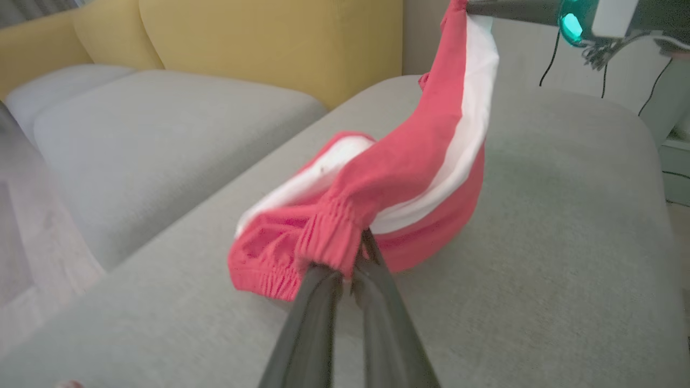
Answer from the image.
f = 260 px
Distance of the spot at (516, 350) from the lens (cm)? 17.2 centimeters
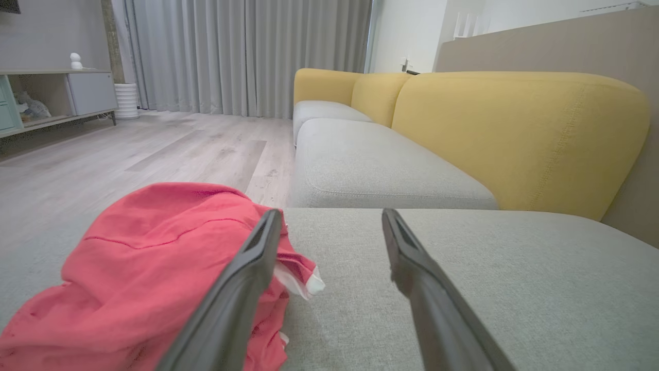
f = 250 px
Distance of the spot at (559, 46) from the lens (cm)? 88.5 centimeters
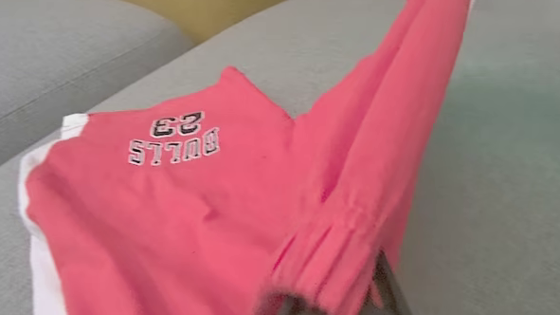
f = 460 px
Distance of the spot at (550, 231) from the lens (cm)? 25.3 centimeters
